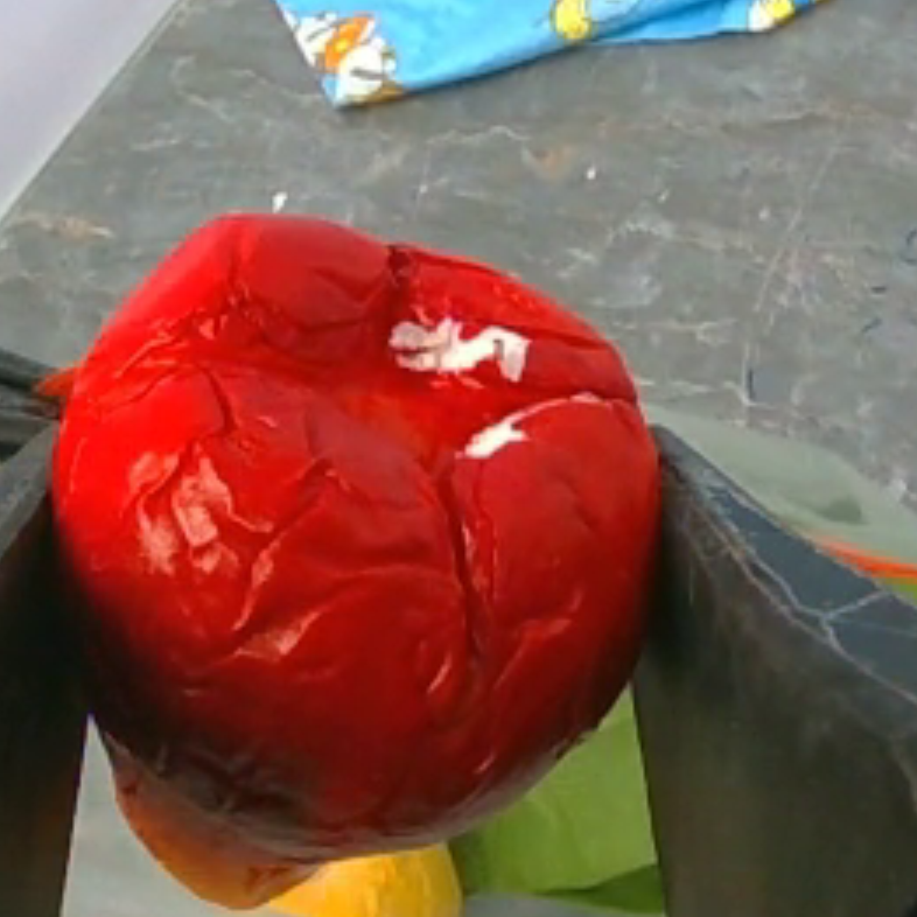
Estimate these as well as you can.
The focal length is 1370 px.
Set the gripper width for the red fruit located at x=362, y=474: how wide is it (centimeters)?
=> Around 5.2 cm, I'd say.
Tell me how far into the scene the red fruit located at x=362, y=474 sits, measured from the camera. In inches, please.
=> Maybe 4.3 in.
